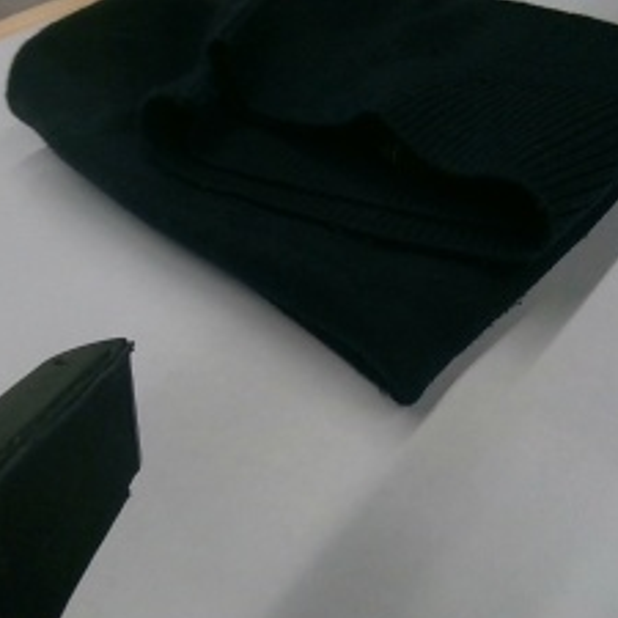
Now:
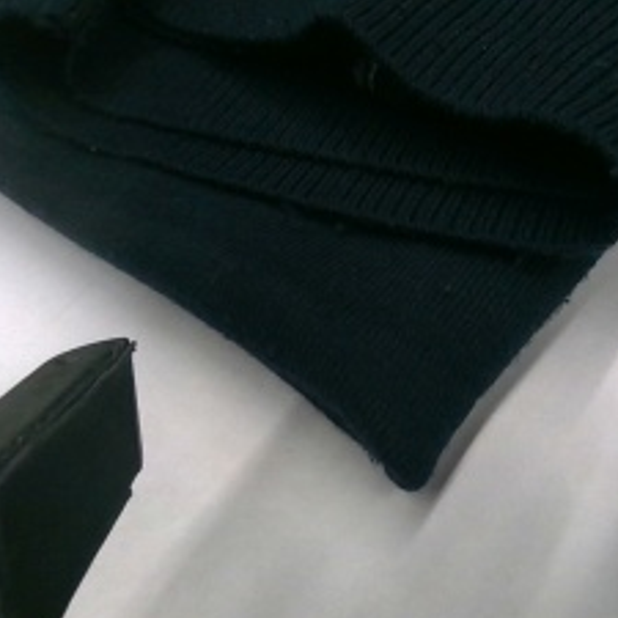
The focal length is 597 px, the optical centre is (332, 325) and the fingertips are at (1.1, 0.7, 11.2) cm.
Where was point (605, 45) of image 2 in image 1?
[542, 138]
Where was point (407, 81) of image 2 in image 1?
[418, 153]
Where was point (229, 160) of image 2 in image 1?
[296, 198]
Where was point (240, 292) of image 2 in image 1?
[298, 274]
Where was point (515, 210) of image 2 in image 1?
[483, 235]
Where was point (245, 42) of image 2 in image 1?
[309, 125]
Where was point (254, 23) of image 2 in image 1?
[315, 114]
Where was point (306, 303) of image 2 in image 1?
[342, 283]
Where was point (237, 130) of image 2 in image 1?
[301, 180]
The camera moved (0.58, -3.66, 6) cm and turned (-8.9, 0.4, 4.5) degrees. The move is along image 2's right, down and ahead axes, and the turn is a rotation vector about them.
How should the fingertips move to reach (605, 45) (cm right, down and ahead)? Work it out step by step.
Match in image 1: (542, 138)
Lens distortion: small
With the camera's turn undone = (542, 138) rotated by (8.9, -0.4, -4.5) degrees = (531, 13)
Parallax in x = 531 − 605 = -74 px
Pixels from centre = 531 − 332 = 199 px
Depth = (focal length × move right − pixels from centre × move ahead) ÷ parallax = (597 × 0.58 − 199 × 6) ÷ (-74) = (346.26 − 1194) ÷ (-74) = -847.74 ÷ (-74) = 11.5 cm
Right of the camera = (x − centre x) × depth ÷ focal length = (605 − 332) × 11.5 ÷ 597 = 5.3 cm
Down from the camera = (y − centre y) × depth ÷ focal length = (45 − 325) × 11.5 ÷ 597 = -5.4 cm
From the fingertips = (right, down, depth) − fingertips = (5.3, -5.4, 11.5) − (1.1, 0.7, 11.2) = (4.2, -6.1, 0.3) cm
Between the fingers? no
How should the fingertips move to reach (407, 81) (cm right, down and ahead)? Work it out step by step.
Match in image 1: (418, 153)
Lens distortion: small
With the camera's turn undone = (418, 153) rotated by (8.9, -0.4, -4.5) degrees = (400, 41)
Parallax in y = 41 − 81 = -40 px
Pixels from centre = 41 − 325 = -284 px
Depth = (focal length × move down − pixels from centre × move ahead) ÷ parallax = (597 × (-3.66) − (-284) × 6) ÷ (-40) = (-2185.02 − (-1704)) ÷ (-40) = -481.02 ÷ (-40) = 12.0 cm
Right of the camera = (x − centre x) × depth ÷ focal length = (407 − 332) × 12.0 ÷ 597 = 1.5 cm
Down from the camera = (y − centre y) × depth ÷ focal length = (81 − 325) × 12.0 ÷ 597 = -4.9 cm
From the fingertips = (right, down, depth) − fingertips = (1.5, -4.9, 12.0) − (1.1, 0.7, 11.2) = (0.4, -5.6, 0.8) cm
Between the fingers? no
